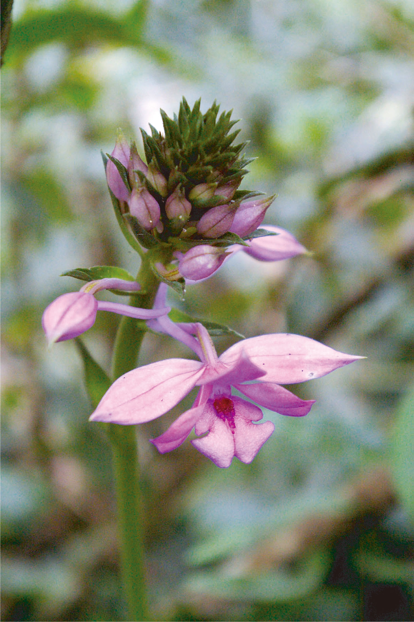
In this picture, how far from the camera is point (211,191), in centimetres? 11 cm
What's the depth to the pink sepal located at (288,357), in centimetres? 11 cm
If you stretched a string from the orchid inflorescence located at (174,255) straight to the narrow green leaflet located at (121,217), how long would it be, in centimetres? 1 cm
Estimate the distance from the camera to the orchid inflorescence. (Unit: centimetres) 12 cm
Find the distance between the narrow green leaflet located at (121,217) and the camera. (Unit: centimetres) 12 cm
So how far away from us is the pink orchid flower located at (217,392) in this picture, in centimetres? 11 cm
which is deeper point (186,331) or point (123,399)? point (186,331)
